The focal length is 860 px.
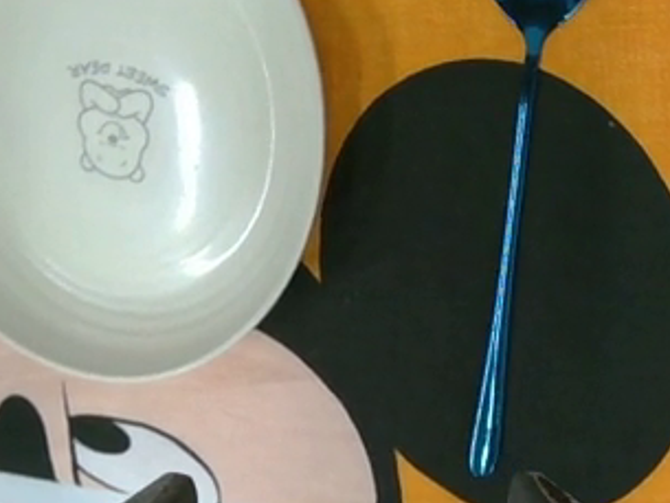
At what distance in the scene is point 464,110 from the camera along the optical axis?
0.974ft

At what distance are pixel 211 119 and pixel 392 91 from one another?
0.070 m

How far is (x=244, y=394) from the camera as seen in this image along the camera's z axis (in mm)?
348

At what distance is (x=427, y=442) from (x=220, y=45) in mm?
164

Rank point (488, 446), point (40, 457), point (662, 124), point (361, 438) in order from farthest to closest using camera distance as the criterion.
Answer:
point (40, 457)
point (361, 438)
point (488, 446)
point (662, 124)

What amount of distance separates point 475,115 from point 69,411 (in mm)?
223

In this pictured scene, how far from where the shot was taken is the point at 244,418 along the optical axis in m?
0.350

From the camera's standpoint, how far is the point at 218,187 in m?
0.335

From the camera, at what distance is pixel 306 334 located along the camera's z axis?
333 mm

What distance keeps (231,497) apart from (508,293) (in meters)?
0.151

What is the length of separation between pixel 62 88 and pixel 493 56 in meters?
0.172

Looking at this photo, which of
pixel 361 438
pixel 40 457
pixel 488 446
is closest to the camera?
pixel 488 446

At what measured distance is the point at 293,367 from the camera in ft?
1.109

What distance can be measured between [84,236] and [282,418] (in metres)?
0.112

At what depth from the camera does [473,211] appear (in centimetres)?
30.1

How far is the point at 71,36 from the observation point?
0.348m

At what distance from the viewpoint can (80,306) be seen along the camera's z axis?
368 millimetres

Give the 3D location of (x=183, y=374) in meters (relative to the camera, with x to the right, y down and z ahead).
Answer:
(-0.063, 0.052, 0.358)

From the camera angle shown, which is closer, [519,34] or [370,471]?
[519,34]

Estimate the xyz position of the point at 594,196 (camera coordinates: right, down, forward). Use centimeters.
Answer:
(8.5, -1.8, 28.4)

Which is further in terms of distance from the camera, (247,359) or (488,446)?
(247,359)

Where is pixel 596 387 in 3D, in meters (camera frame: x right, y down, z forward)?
(0.091, 0.048, 0.293)

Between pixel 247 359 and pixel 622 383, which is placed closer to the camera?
pixel 622 383
